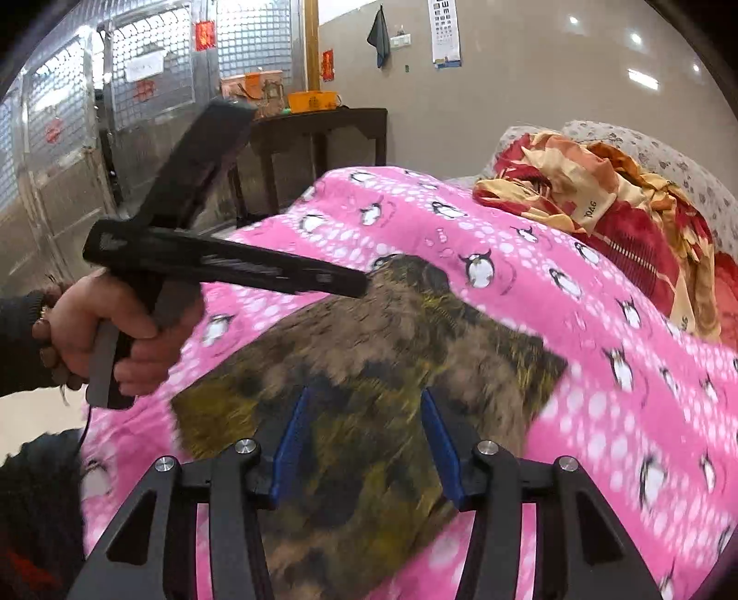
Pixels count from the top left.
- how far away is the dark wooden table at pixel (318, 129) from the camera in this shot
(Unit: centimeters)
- around 131.2 cm
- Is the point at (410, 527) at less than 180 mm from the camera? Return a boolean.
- true
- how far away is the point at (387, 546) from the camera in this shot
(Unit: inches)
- around 4.5 in
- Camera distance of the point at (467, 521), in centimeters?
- around 14.6 cm
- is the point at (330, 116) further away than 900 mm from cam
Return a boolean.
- true
